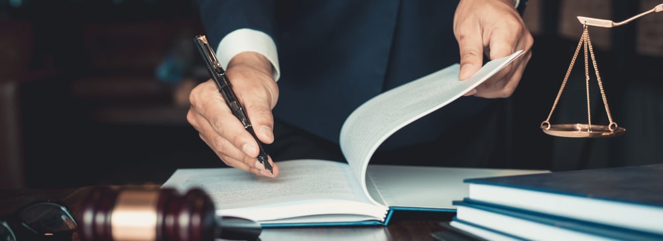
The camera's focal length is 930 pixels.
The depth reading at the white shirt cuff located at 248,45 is 120.8 centimetres.
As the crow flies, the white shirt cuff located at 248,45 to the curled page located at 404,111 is 31.1 centimetres.
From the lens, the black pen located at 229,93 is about 106.8 centimetres away.
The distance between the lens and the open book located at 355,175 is 104.1 centimetres.
